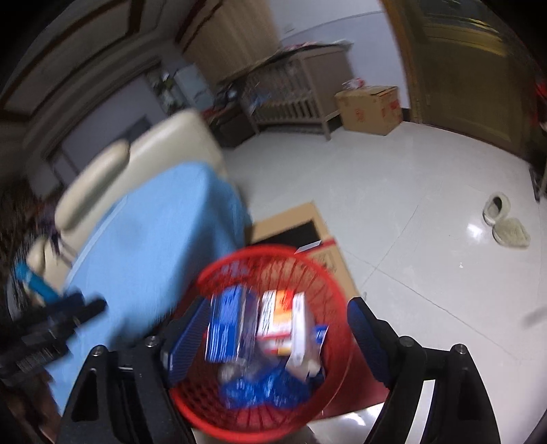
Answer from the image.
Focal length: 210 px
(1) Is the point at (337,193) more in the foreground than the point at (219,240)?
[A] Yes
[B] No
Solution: B
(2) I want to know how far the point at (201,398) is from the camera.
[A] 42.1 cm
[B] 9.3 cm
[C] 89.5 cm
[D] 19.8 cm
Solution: D
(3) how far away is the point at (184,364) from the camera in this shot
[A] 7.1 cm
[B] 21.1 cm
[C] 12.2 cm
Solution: A
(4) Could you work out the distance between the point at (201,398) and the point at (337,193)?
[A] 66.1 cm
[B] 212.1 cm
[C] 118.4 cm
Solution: C
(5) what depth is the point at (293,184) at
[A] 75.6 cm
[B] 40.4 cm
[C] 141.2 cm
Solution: C
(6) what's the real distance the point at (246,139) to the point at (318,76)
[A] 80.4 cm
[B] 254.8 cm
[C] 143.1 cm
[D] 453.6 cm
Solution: C
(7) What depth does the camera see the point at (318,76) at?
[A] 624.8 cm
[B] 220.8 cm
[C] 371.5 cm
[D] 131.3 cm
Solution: D
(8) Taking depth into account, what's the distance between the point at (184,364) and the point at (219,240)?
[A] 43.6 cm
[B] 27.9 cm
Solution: B
